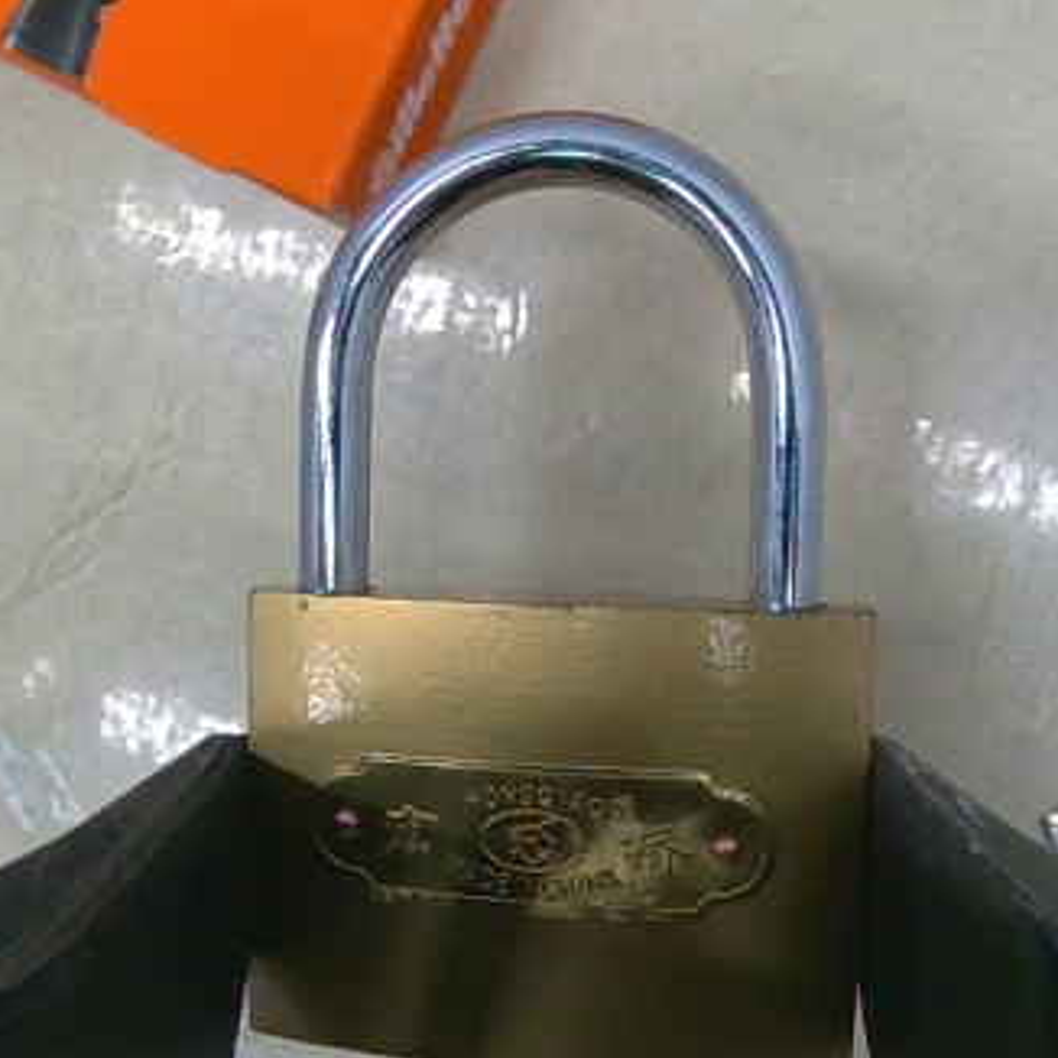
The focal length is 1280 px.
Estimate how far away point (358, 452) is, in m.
0.137
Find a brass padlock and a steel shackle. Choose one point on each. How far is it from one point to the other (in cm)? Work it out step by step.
Brass padlock: at (566, 829), depth ~ 12.7 cm
Steel shackle: at (553, 147), depth ~ 12.9 cm
Difference across the image ~ 6.9 cm
Depth difference = 12.9 - 12.7 = 0.2 cm
Straight-line distance = sqrt(difference across the image**2 + depth difference**2) = sqrt(6.9**2 + 0.2**2) = 6.9 cm
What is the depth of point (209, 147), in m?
0.161
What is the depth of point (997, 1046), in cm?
9.2
